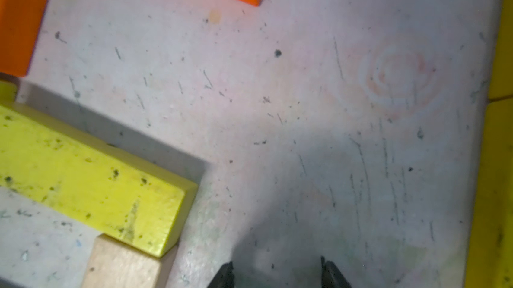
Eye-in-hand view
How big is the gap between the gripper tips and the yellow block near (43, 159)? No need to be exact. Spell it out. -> Eleven centimetres.
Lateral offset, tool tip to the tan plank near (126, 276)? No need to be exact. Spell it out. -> Left six centimetres.
